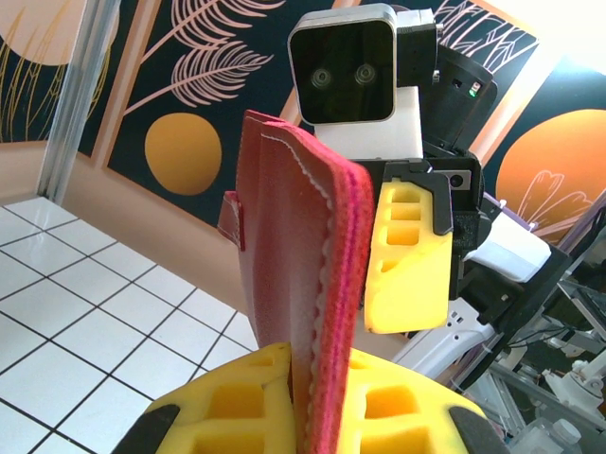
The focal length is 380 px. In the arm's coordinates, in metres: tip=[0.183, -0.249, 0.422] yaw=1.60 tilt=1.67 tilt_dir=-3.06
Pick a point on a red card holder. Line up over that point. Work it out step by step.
Red card holder: pixel (316, 222)
Where the gripper would land: below the picture
Error right in the picture ≈ -0.019 m
Error up in the picture ≈ -0.019 m (measured parallel to the ground, though from here the point appears above the landing spot)
Picture right, in the arm's axes = (cos(yaw), sin(yaw)) = (cos(1.60), sin(1.60)) = (-0.029, 1.000)
Picture up, in the arm's axes = (-sin(yaw), cos(yaw)) = (-1.000, -0.029)
Move = error right × picture right + error up × picture up = -0.019 × (-0.029, 1.000) + (-0.019) × (-1.000, -0.029) = (0.020, -0.018) m
New position = tip + move = (0.183, -0.249) + (0.020, -0.018) = (0.203, -0.267) m
Length of the move = √(0.020² + (-0.018)²) = 0.027 m
Already lined up (within 0.02 m)? 0.027 ≥ 0.02, so no
